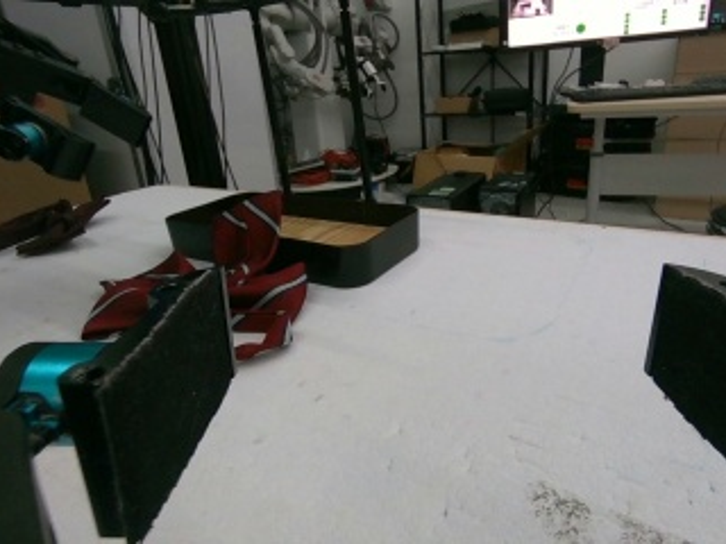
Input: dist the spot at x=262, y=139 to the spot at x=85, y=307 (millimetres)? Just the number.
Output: 1745
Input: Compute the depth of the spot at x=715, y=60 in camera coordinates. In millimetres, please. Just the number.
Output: 1911
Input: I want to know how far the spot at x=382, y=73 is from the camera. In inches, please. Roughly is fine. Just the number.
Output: 125
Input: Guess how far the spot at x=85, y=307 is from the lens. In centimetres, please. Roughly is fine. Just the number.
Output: 34
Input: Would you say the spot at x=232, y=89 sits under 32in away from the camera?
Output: No.
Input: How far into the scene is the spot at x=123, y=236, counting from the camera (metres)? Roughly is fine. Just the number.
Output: 0.48
